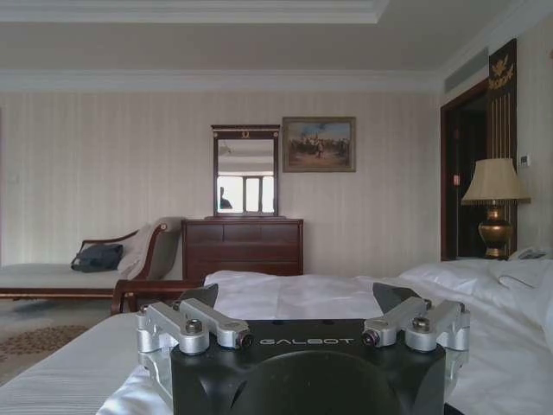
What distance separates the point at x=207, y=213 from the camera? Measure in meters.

Looks like 3.709 m.

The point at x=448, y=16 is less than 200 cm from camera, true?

No.

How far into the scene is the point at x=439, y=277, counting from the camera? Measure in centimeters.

155.9 cm or so.

